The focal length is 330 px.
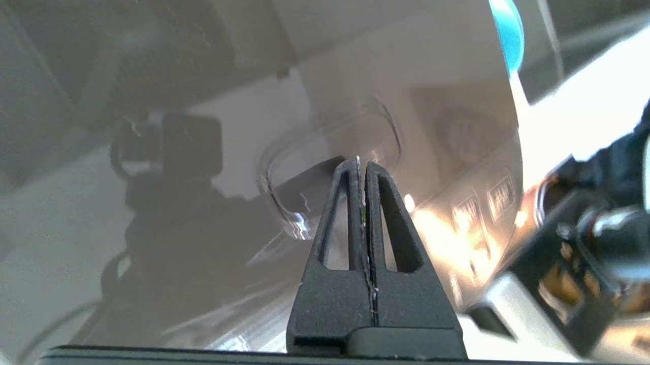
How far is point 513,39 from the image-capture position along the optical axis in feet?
1.248

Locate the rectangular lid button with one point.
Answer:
[304, 173]
